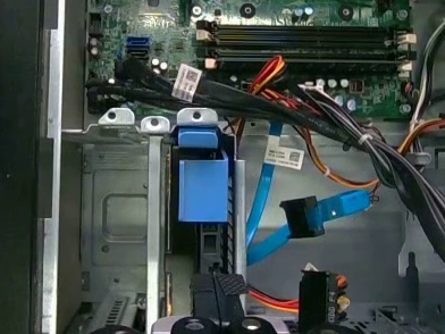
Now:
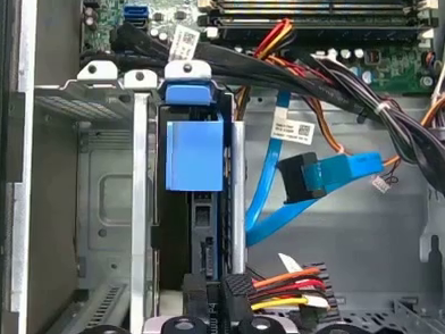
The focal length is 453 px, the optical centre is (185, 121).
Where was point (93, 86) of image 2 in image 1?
[110, 127]
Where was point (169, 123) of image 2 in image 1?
[181, 162]
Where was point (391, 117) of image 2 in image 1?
[373, 147]
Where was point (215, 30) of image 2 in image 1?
[212, 61]
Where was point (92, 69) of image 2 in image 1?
[111, 116]
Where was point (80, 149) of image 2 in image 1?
[83, 170]
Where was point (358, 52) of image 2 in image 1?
[343, 82]
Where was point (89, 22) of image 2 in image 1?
[93, 51]
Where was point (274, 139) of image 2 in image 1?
[267, 164]
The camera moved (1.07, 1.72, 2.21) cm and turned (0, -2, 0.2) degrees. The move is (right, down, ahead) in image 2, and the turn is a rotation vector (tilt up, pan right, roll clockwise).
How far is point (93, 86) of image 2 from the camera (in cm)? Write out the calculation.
Match in image 1: (110, 127)
Lens distortion: small
With the camera's turn undone = (110, 127) rotated by (0, 2, -0.2) degrees = (126, 127)
Parallax in y = 127 - 86 = 41 px
Pixels from centre = 127 - 121 = 6 px
Depth = (focal length · move down - pixels from centre · move ahead) / parallax = (453 · 1.72 - 6 · 2.21) / 41 = (779.16 - 13.26) / 41 = 765.9 / 41 = 18.7 cm
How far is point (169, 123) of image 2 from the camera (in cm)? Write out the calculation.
Match in image 1: (181, 162)
Lens distortion: small
With the camera's turn undone = (181, 162) rotated by (0, 2, -0.2) degrees = (197, 162)
Parallax in y = 162 - 123 = 39 px
Pixels from centre = 162 - 121 = 41 px
Depth = (focal length · move down - pixels from centre · move ahead) / parallax = (453 · 1.72 - 41 · 2.21) / 39 = (779.16 - 90.61) / 39 = 688.55 / 39 = 17.7 cm
